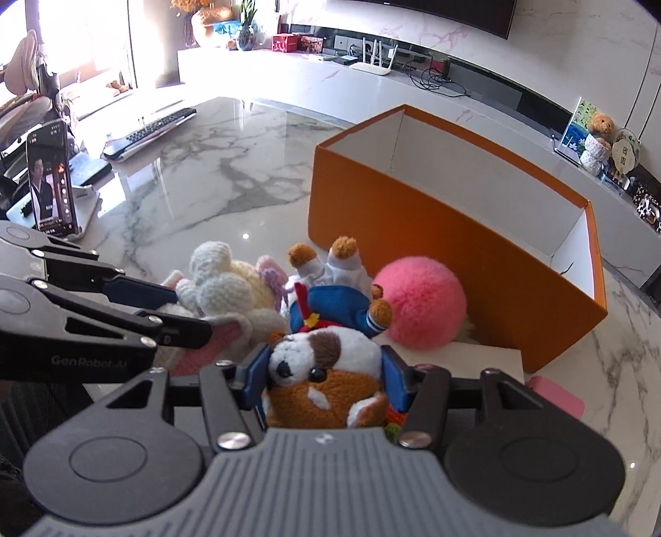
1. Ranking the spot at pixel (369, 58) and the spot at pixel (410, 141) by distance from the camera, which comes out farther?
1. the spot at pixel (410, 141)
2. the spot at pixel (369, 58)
2
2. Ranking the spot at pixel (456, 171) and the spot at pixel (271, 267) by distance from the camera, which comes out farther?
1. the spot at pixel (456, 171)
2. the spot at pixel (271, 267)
1
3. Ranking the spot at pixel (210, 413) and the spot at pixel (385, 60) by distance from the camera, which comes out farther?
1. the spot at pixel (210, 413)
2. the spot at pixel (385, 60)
2
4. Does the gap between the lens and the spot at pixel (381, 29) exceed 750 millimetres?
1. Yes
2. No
1
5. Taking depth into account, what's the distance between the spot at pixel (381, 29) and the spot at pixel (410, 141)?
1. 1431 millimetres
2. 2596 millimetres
1
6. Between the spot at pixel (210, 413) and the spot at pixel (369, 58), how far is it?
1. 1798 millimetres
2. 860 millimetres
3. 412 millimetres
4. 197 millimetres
1
